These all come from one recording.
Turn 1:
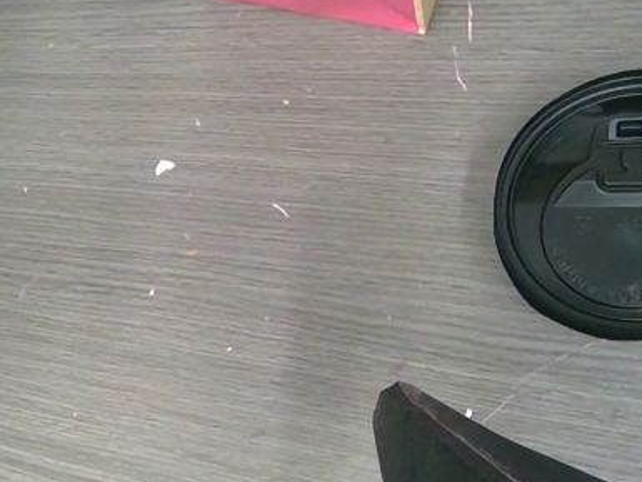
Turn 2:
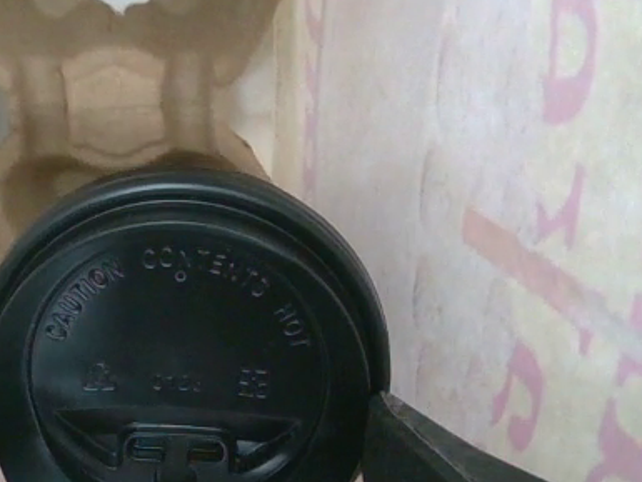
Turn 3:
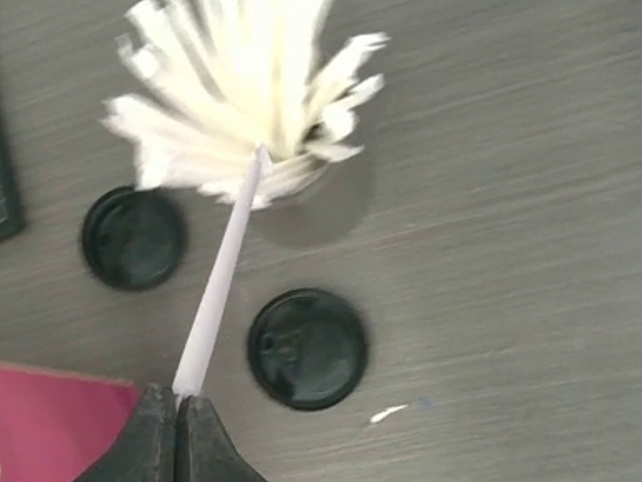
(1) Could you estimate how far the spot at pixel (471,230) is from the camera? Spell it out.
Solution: Fifty-eight centimetres.
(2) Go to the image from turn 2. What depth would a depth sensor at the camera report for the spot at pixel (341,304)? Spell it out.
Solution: Fourteen centimetres.
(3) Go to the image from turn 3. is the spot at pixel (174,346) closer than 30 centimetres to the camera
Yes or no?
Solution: No.
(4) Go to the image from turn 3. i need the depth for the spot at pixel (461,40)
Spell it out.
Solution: Sixty-one centimetres.
